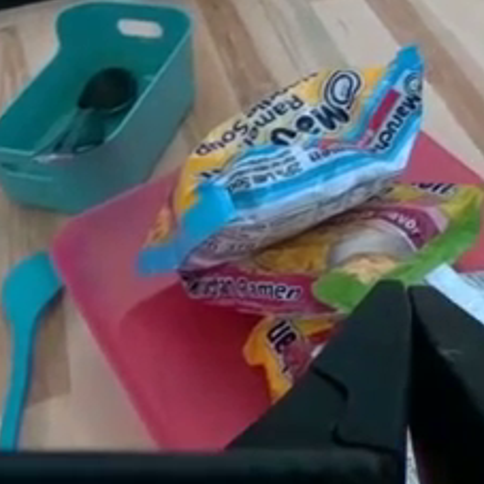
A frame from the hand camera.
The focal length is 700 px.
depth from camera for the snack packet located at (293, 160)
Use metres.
0.278
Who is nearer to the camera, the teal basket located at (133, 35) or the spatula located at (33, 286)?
spatula
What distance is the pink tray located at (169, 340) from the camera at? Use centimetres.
35.1
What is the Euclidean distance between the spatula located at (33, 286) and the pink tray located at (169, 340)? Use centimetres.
8.5
